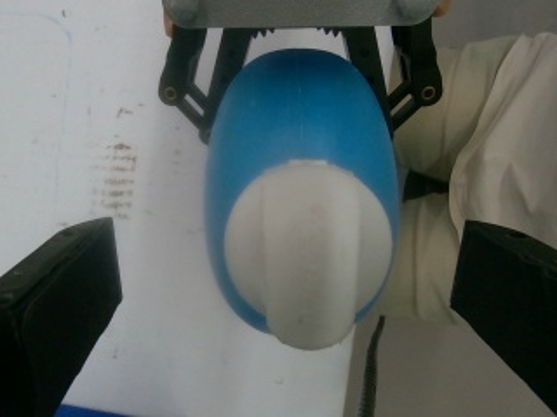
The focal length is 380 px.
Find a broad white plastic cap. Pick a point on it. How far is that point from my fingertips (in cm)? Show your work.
Where the fingertips would meet: at (279, 234), depth: about 11.4 cm
Broad white plastic cap: at (310, 237), depth: about 6.8 cm
Ahead = object depth - fingertip depth = 6.8 - 11.4 = -4.6 cm
Right of the fingertips: about 0.2 cm
Down from the fingertips: about -0.2 cm
Distance = sqrt(ahead^2 + right^2 + down^2) = sqrt((-4.6)^2 + 0.2^2 + (-0.2)^2) = 4.6 cm
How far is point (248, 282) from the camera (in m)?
0.079
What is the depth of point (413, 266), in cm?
45.4
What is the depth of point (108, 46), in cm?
35.4
